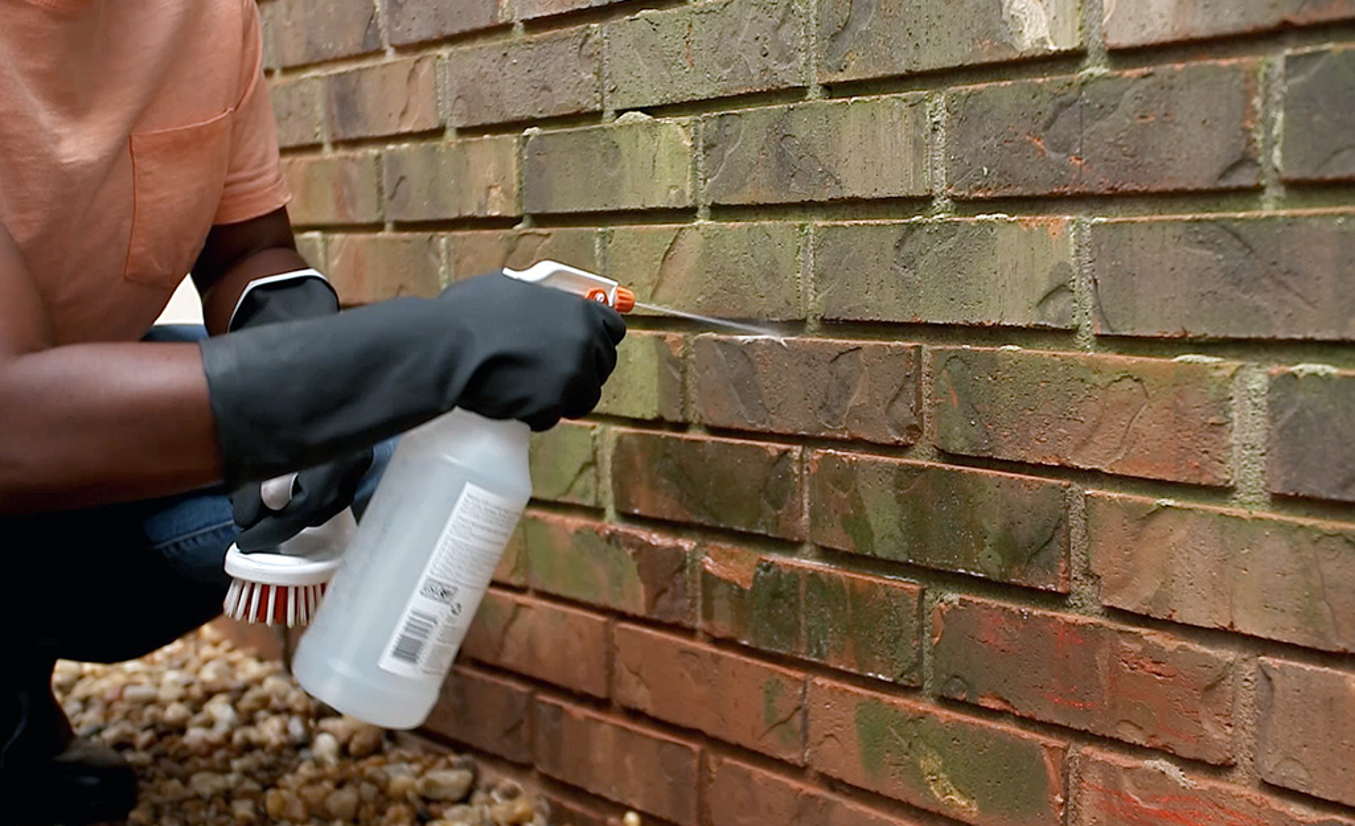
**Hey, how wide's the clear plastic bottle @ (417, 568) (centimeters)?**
8.3 cm

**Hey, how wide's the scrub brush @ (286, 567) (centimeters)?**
6.5 cm

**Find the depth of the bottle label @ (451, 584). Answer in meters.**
1.236 m

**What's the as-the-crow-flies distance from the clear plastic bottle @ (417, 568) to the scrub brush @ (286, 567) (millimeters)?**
103 mm

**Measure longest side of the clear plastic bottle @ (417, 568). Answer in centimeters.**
19.4 cm

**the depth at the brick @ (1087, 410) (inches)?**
48.3 in

